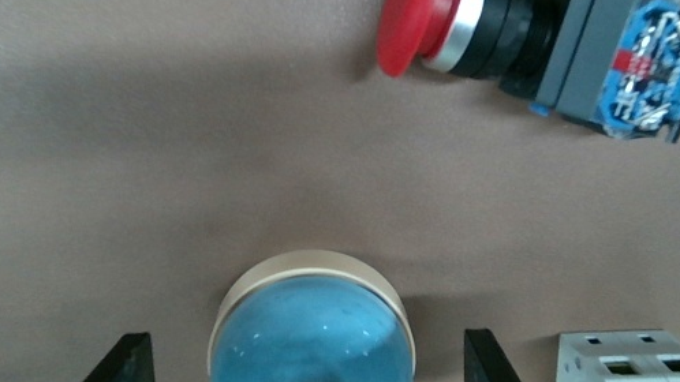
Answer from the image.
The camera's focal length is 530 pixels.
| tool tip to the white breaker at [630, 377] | 9.3 cm |
